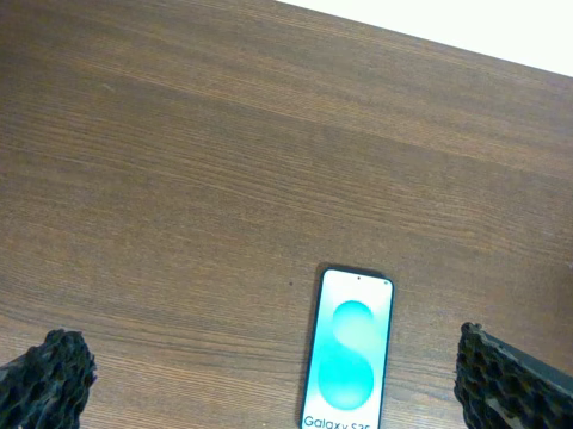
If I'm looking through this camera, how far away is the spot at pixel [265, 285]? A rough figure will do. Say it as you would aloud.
Three hundred ninety millimetres.
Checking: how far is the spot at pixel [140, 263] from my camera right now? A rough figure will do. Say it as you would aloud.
Three hundred seventy-seven millimetres.
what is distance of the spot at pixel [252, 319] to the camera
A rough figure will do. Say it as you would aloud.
Three hundred eighty millimetres.
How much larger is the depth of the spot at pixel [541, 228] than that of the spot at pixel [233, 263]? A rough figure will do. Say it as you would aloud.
Sixty-one millimetres.
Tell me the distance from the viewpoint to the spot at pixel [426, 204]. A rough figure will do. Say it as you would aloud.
Four hundred thirty-seven millimetres.
